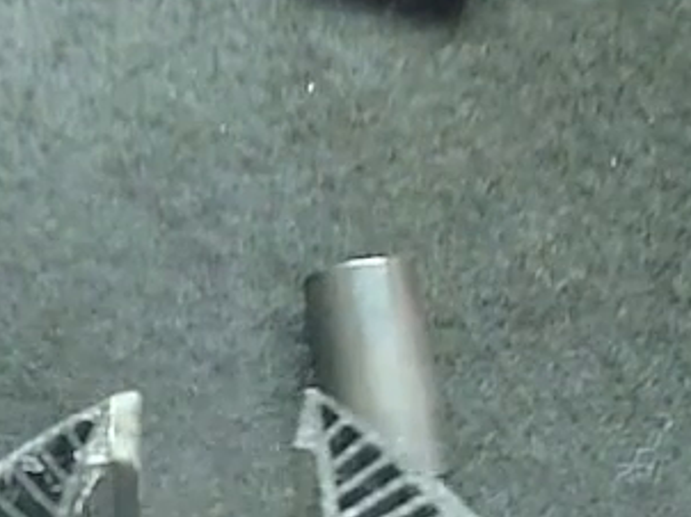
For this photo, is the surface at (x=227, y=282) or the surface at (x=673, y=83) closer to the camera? The surface at (x=227, y=282), it seems.
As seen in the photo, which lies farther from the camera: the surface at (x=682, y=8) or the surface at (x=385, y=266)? The more distant is the surface at (x=682, y=8).
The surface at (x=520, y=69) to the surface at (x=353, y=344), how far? Just about 6.1 cm.
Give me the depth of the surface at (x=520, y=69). 18.5 cm.
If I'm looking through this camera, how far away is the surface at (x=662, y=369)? It's roughly 17.5 cm from the lens.
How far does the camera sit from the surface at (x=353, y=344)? Around 15.6 cm.
